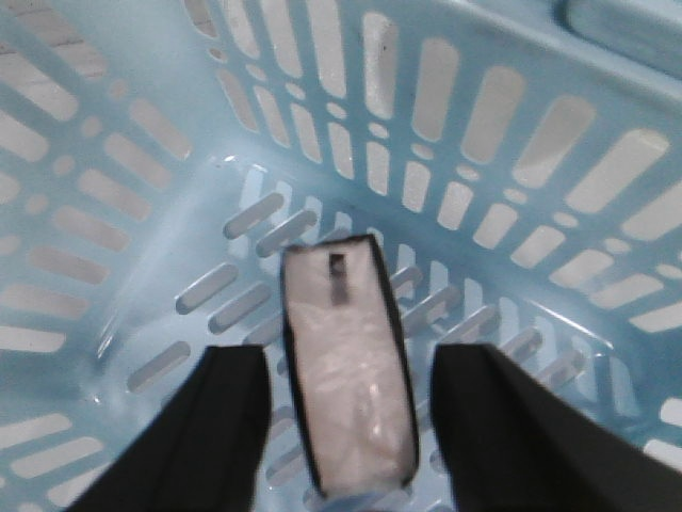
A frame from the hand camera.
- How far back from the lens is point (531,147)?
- about 16.2 centimeters
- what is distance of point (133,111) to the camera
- about 23.2 centimeters
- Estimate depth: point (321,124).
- about 22.7 centimeters
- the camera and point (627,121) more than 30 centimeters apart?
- no
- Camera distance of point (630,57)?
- about 11.8 centimeters
